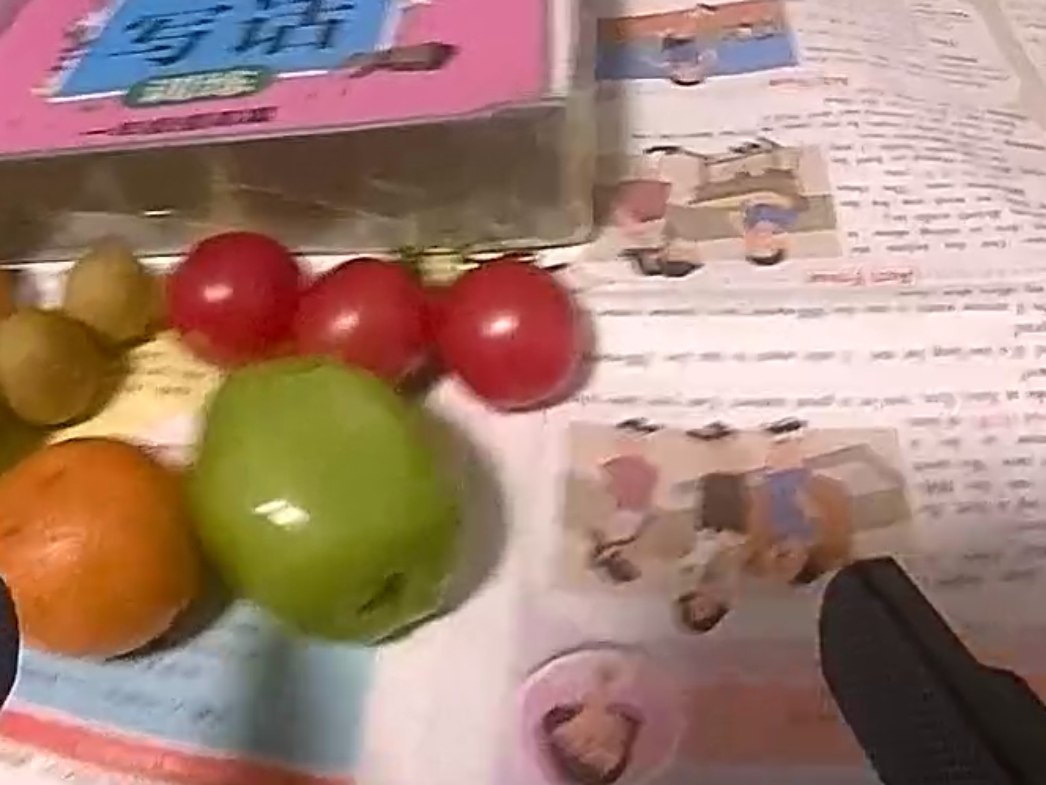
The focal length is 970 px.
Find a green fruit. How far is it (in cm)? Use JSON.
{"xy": [325, 498], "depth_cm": 14.6}
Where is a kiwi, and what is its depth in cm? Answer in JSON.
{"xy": [54, 371], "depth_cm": 19.9}
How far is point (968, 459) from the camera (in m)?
0.17
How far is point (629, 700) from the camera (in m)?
0.15
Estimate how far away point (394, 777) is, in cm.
14.4
